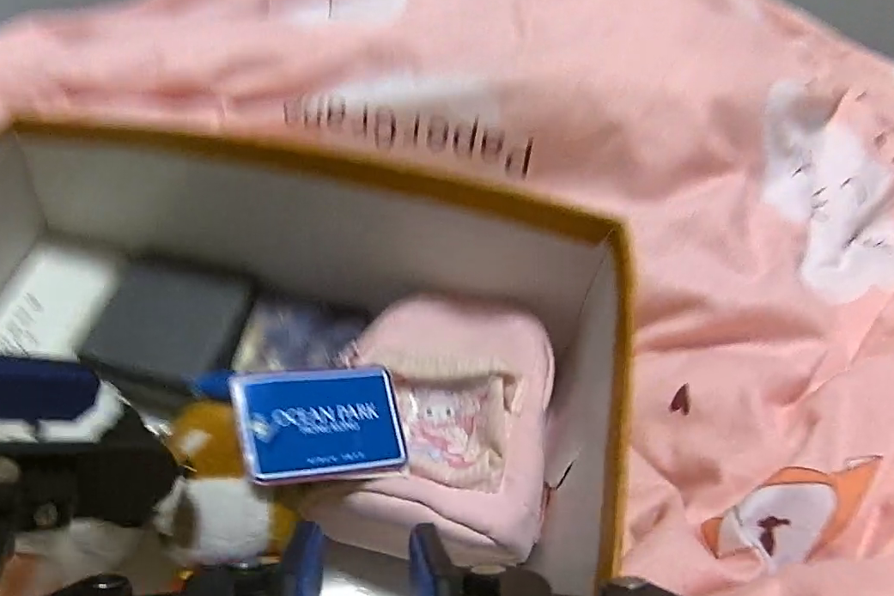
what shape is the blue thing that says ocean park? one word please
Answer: rectangular
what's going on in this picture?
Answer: a gripper is reaching over an open box of small items, including a little bag and a flat tin-like item, sitting on printed pink fabric.
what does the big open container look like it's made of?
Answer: it looks like it's made of cardboard.
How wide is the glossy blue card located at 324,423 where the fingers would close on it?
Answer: roughly 3.9cm
